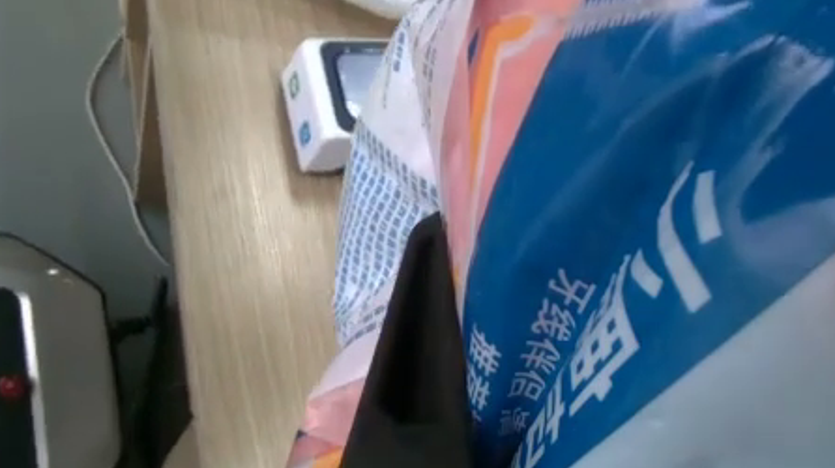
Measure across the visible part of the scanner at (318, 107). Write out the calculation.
True size: about 10.6 cm
Endpoints: (298, 165), (343, 38)
Size in the image = sqrt((343 - 298)^2 + (165 - 38)^2) = 135 px
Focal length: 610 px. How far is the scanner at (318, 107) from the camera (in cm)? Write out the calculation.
Depth = focal length * true size / size in the image = 610 * 10.6 / 135 = 47.9 cm
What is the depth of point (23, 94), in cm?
113.4
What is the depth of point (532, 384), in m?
0.071
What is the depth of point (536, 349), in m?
0.069
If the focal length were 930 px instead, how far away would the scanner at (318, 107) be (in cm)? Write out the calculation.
Depth = focal length * true size / size in the image = 930 * 10.6 / 135 = 73.0 cm
